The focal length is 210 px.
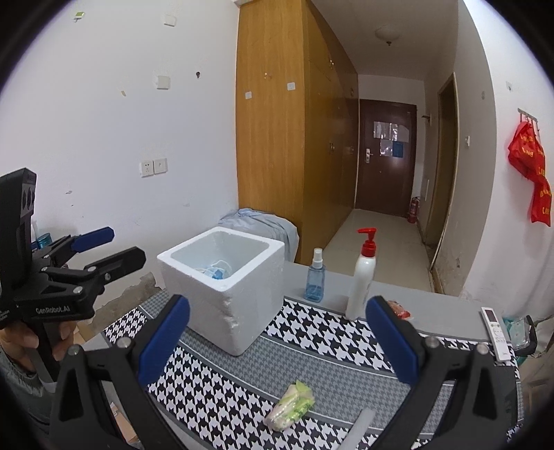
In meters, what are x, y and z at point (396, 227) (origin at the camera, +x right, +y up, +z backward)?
(1.846, 0.126, -2.916)

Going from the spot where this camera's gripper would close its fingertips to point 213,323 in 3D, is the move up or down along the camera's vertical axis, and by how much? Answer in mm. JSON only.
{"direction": "down", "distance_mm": 108}

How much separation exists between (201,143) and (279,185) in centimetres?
64.4

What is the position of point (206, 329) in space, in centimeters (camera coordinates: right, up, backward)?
(-12.7, -16.9, -34.1)

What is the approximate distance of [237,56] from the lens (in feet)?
4.126

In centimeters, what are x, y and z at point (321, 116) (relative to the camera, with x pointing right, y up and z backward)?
(36.9, 98.5, -153.0)

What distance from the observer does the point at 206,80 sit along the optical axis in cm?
113.6

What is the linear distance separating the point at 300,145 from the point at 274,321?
48.53 inches

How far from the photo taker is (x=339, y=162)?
7.361 feet

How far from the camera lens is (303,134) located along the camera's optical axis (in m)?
1.310

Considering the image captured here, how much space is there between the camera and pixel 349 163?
2.807 meters

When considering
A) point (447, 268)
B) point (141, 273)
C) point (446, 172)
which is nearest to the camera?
point (141, 273)

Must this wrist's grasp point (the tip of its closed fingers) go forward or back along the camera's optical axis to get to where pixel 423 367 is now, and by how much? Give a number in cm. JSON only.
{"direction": "back", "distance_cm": 7.6}

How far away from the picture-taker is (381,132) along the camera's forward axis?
9.899ft

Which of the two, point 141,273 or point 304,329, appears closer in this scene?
point 304,329

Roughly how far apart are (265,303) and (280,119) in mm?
1353

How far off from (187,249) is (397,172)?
3.721 metres

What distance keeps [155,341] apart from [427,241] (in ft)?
9.931

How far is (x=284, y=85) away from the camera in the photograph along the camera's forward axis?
4.006 ft

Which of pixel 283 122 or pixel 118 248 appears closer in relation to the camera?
pixel 118 248

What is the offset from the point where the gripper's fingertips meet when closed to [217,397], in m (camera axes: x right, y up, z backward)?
(-0.095, -0.218, -0.125)

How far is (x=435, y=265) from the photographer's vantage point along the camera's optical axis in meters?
1.711

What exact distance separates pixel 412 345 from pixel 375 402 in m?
0.293

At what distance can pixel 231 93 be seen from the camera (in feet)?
4.477

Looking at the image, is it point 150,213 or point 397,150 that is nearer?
point 150,213

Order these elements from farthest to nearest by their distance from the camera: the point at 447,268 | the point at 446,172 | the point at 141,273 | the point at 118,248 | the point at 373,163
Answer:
1. the point at 373,163
2. the point at 446,172
3. the point at 447,268
4. the point at 141,273
5. the point at 118,248

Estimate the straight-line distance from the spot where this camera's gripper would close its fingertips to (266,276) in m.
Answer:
0.233
